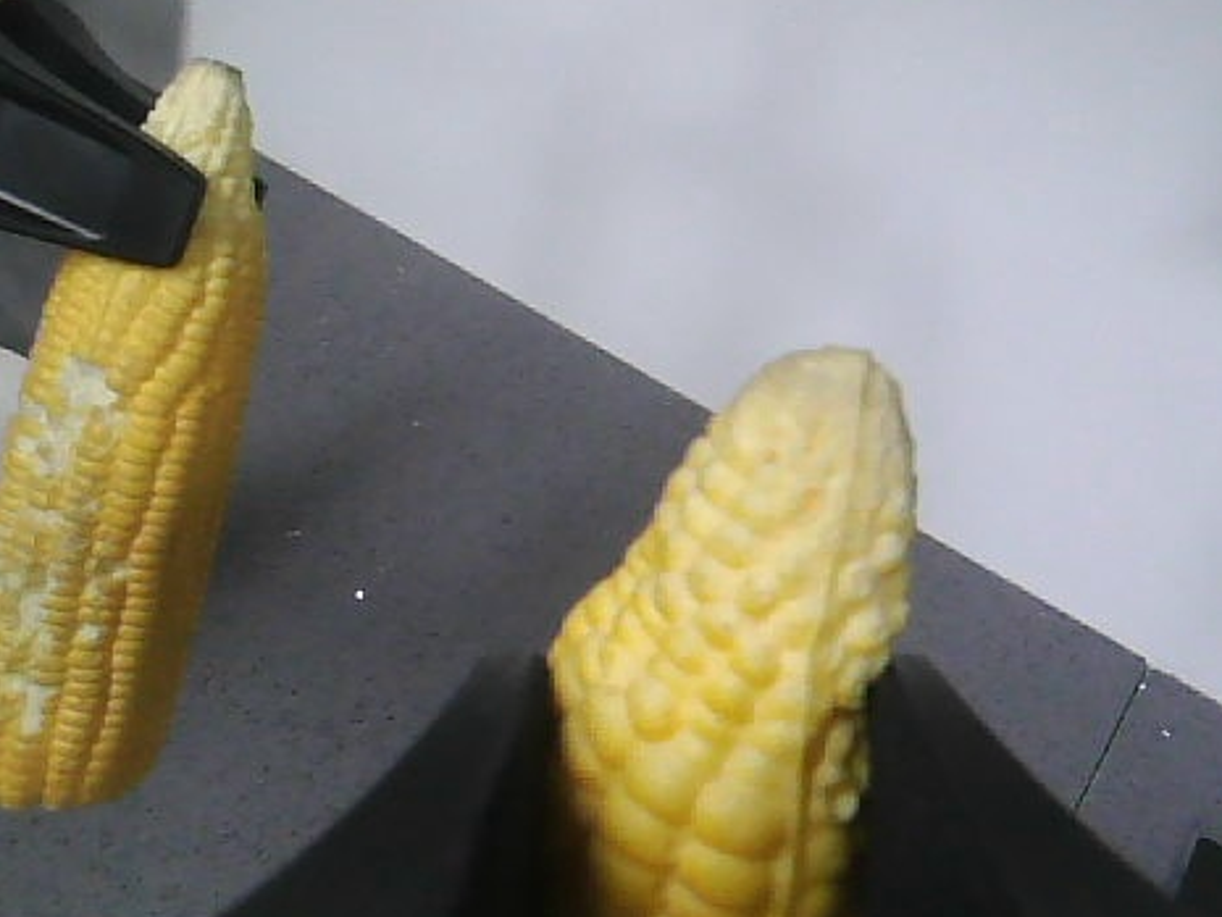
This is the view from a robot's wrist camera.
The estimate for the length of the plain yellow corn cob near <90, 566> is 176 millimeters.
